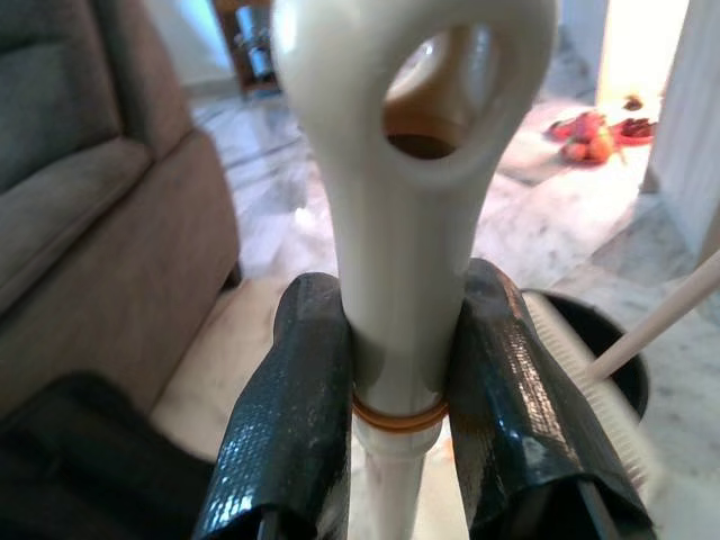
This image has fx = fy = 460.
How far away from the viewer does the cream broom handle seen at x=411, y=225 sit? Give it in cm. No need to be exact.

6 cm or so.

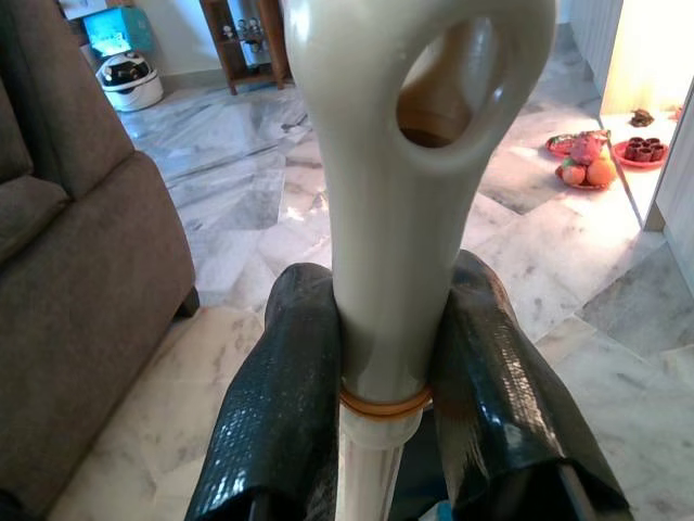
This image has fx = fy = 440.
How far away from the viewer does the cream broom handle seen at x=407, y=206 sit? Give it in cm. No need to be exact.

6 cm or so.

